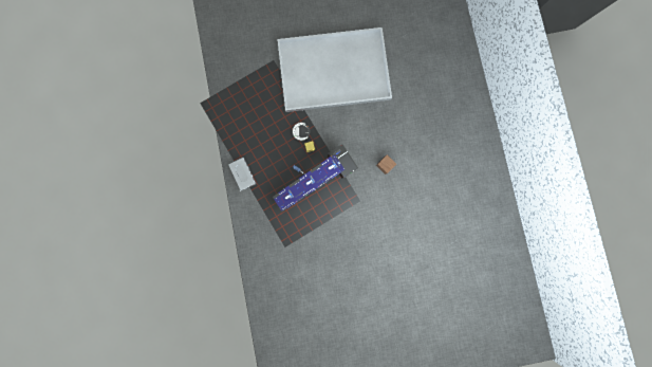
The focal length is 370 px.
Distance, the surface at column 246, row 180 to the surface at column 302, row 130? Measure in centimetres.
21.5 centimetres.
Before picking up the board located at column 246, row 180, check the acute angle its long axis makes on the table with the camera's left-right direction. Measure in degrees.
64 deg.
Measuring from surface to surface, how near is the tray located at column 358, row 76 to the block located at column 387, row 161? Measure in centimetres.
16.3 centimetres.
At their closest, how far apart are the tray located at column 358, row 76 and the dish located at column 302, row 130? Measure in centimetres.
3.9 centimetres.
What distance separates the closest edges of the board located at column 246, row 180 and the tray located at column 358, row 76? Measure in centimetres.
18.1 centimetres.
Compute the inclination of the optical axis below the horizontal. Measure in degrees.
86 deg.
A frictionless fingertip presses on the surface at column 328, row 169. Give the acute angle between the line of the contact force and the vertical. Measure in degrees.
22 deg.
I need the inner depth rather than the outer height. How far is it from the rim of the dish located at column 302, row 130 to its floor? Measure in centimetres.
0.9 centimetres.
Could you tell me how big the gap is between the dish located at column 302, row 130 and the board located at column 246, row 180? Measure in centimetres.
15.7 centimetres.
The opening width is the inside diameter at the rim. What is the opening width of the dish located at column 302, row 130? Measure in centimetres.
4.0 centimetres.
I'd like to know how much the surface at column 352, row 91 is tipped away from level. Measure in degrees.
0 deg.
